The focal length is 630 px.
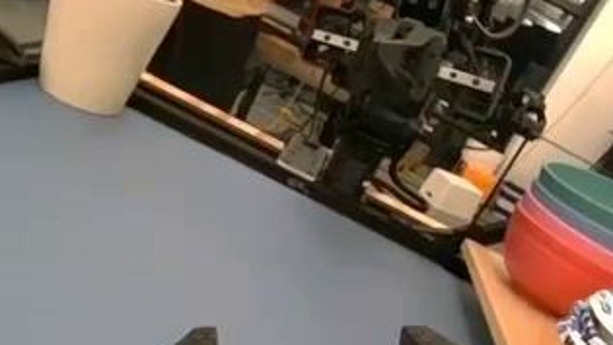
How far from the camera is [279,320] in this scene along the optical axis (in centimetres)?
45.7

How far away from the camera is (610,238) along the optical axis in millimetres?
613

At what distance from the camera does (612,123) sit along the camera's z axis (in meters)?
4.275

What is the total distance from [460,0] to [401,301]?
0.281m

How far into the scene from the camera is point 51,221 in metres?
0.428

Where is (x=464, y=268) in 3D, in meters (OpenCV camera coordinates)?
(0.183, 0.113, 0.748)

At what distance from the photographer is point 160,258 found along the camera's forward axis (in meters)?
0.455

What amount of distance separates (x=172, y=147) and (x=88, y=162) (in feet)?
0.490

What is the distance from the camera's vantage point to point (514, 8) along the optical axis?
669 mm

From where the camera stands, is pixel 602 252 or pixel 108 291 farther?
pixel 602 252

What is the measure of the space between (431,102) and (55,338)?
1.446ft

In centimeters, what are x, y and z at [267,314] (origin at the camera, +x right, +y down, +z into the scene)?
(-2.9, 10.5, 45.5)

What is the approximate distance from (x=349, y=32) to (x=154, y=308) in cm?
34.2

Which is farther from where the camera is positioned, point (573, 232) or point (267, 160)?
point (267, 160)

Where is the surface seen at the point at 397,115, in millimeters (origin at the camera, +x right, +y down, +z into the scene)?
(98, -60, 713)

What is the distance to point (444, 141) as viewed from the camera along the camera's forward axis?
2.326 feet

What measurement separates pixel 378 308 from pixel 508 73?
257 millimetres

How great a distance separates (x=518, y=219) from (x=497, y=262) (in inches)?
2.79

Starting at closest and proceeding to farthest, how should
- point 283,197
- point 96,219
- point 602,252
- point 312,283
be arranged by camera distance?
point 96,219
point 312,283
point 602,252
point 283,197

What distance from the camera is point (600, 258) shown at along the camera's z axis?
0.613 metres

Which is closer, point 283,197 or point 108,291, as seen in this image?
point 108,291

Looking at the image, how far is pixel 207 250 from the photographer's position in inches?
19.83

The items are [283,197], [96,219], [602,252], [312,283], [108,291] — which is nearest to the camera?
[108,291]
